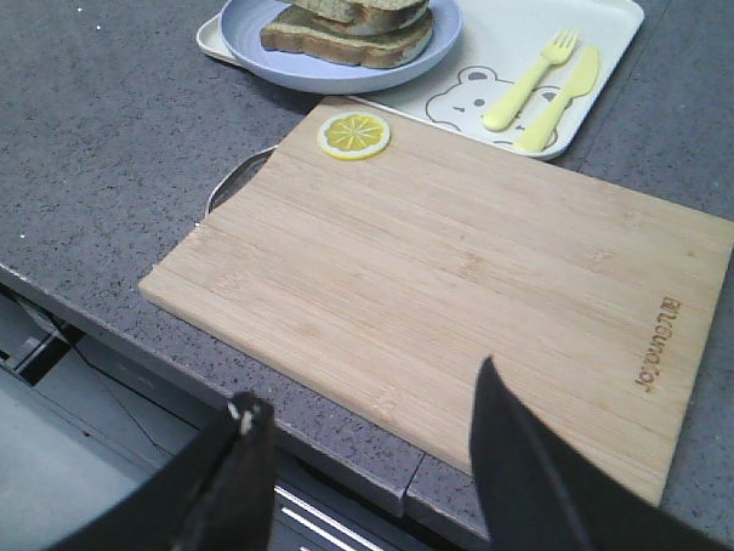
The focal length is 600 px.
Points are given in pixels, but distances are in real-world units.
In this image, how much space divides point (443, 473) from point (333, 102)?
317 mm

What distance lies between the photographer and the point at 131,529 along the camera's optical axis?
0.07m

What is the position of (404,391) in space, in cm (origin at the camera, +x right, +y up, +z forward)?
(2.1, -6.6, 34.0)

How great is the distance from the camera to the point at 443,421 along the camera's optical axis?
0.33 metres

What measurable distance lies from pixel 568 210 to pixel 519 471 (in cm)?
36.2

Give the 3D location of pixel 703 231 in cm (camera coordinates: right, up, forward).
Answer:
(22.2, 2.9, 40.3)

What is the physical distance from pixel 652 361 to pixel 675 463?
0.181 ft

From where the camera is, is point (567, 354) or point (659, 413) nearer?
point (659, 413)

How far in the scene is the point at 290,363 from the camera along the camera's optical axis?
0.35 metres

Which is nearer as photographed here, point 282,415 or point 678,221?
point 282,415

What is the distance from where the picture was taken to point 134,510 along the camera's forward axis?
74mm

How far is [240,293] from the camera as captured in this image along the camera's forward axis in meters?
0.39

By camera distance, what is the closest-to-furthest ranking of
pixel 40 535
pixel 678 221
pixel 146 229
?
pixel 678 221
pixel 146 229
pixel 40 535

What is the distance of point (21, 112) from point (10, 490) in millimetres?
894

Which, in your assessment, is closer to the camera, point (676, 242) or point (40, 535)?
point (676, 242)

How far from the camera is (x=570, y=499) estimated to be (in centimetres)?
7.5

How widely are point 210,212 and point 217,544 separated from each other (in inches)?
15.76

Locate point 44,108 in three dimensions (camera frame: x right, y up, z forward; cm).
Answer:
(-29.4, 15.2, 54.1)

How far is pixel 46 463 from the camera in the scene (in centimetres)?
116.8

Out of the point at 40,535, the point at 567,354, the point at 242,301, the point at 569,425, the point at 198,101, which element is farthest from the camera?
the point at 40,535

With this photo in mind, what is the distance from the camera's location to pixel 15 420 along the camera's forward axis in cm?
122.4

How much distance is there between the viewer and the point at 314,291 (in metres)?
0.39

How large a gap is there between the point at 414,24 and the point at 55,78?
13.59 inches
